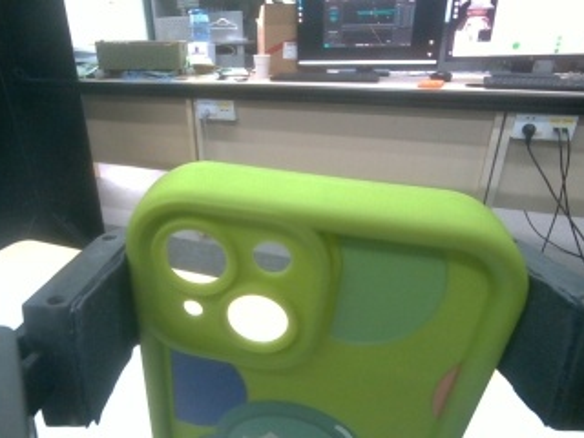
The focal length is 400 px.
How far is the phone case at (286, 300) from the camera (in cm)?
7.8
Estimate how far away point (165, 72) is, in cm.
176.2
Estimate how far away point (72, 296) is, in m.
0.066
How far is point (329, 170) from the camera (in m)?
1.635
